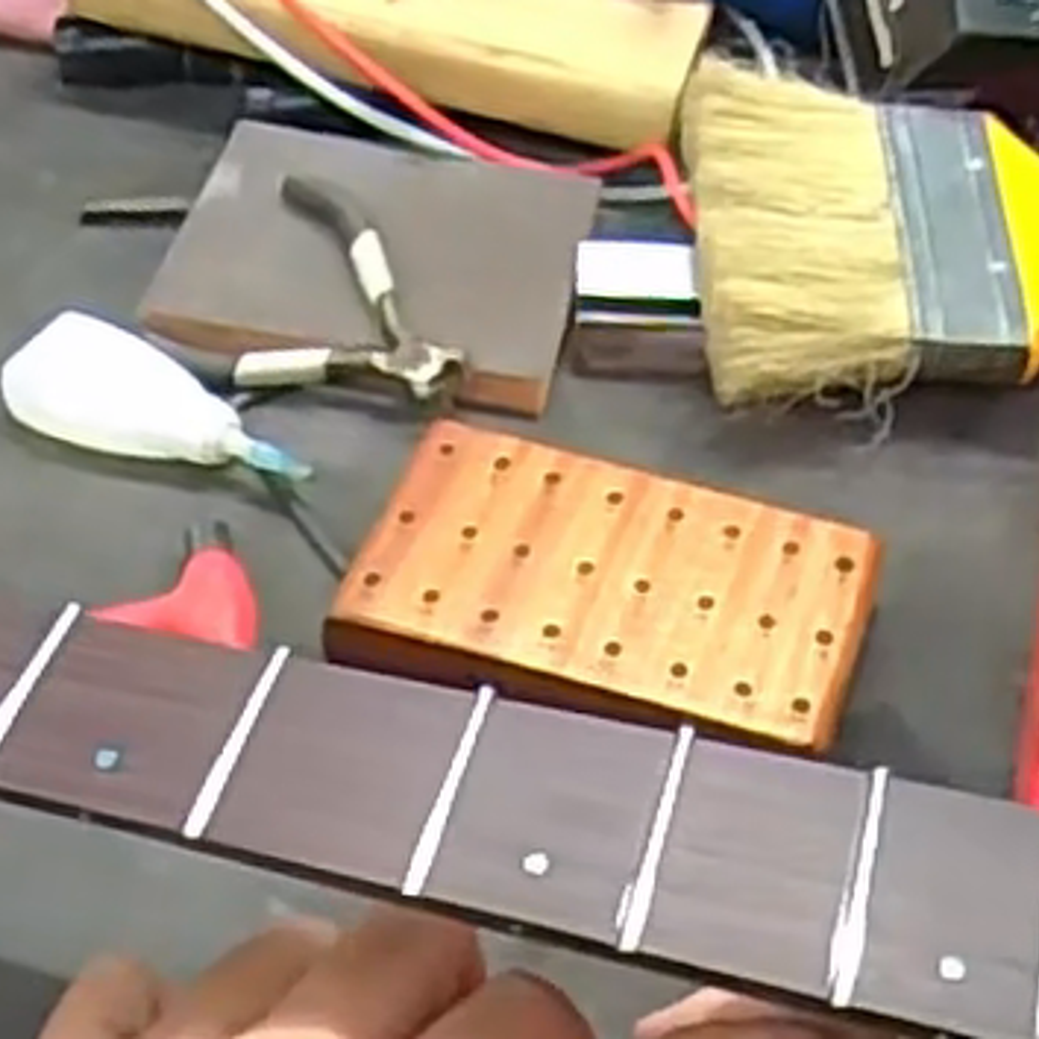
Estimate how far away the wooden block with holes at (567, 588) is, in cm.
43.9
